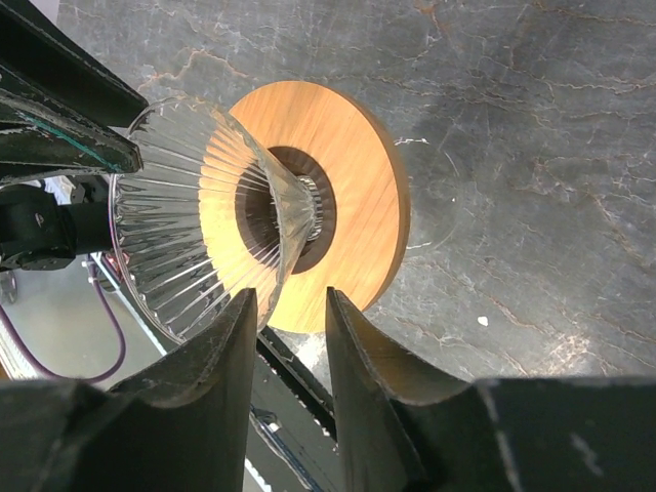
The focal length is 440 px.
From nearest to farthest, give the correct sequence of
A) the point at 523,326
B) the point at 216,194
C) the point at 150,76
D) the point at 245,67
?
the point at 216,194 < the point at 523,326 < the point at 245,67 < the point at 150,76

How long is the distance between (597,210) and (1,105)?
0.295 metres

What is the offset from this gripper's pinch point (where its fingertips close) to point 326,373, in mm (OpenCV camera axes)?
(11, 97, 249)

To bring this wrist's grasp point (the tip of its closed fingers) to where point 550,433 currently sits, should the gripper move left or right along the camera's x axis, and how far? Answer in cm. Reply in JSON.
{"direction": "right", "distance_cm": 2.9}

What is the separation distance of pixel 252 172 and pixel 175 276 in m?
0.064

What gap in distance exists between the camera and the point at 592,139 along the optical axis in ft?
0.865

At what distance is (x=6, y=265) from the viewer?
1.410 ft

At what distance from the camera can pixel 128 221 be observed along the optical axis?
20.5 cm

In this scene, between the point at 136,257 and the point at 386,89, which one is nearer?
the point at 136,257

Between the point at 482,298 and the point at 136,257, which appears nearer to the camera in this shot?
the point at 136,257

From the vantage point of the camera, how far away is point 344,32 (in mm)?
338

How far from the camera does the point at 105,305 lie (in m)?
0.572

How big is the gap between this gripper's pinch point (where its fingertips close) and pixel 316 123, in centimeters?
8.4

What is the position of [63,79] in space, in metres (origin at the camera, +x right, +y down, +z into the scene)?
(-0.101, -0.063, 0.160)

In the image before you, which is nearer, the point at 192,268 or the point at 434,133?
the point at 192,268

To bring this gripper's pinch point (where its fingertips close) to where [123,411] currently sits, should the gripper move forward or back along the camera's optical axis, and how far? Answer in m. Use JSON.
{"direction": "back", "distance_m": 0.109}

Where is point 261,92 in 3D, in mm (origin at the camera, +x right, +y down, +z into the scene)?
(-32, -73, 208)

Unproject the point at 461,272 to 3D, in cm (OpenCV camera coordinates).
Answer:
(9.3, 1.8, 31.7)

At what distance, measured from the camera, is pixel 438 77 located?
1.002 feet

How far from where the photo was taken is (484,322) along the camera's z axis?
31.4cm

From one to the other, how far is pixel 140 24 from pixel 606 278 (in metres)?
0.493

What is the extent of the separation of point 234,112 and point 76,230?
14.16 inches

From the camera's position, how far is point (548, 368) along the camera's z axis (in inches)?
11.64

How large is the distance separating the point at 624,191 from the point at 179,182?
245mm

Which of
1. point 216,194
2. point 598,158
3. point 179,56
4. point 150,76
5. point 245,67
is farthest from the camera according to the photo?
point 150,76

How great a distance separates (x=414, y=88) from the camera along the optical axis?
1.034ft

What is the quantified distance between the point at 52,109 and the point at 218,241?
0.345 feet
